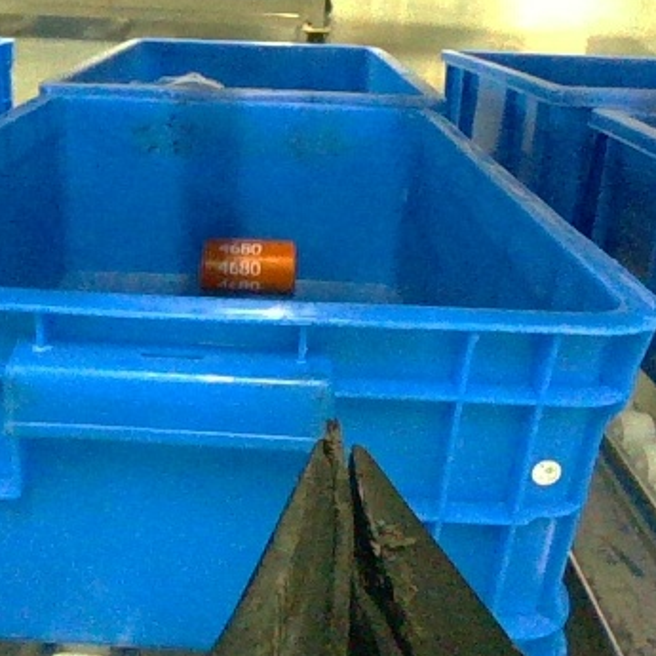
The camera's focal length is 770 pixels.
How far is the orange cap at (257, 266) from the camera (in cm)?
62.1
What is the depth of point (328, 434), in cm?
11.3
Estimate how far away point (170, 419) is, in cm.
24.2
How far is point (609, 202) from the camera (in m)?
0.614
